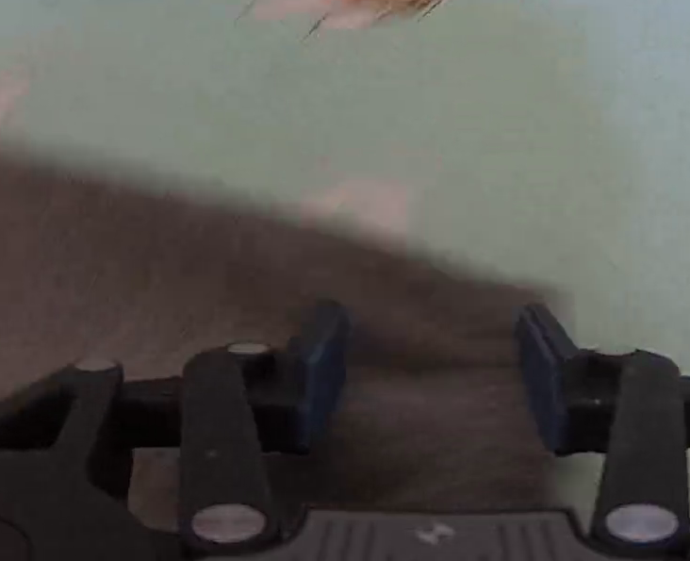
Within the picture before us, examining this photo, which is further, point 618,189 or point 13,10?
point 13,10

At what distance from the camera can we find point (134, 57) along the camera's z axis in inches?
19.28

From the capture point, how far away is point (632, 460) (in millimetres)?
72

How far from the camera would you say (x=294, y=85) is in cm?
42.8

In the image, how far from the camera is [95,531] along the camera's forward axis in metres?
0.062

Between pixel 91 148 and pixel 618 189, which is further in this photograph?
pixel 91 148

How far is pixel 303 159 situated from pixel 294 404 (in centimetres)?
27.7

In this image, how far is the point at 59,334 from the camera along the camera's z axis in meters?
0.183

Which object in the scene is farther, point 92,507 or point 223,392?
point 223,392

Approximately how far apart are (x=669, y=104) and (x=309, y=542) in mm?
387

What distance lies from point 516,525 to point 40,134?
0.421 metres

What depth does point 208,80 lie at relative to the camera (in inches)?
17.61

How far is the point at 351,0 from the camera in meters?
0.531

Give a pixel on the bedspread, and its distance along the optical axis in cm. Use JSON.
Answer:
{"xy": [625, 64], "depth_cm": 41.6}

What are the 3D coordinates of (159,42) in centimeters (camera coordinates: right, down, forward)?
(-14.7, -17.7, 50.6)

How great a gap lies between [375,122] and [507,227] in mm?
119

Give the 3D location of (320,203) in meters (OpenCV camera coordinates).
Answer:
(-0.012, -0.037, 0.333)

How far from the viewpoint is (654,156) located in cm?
33.5

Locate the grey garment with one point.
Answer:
(58, 291)
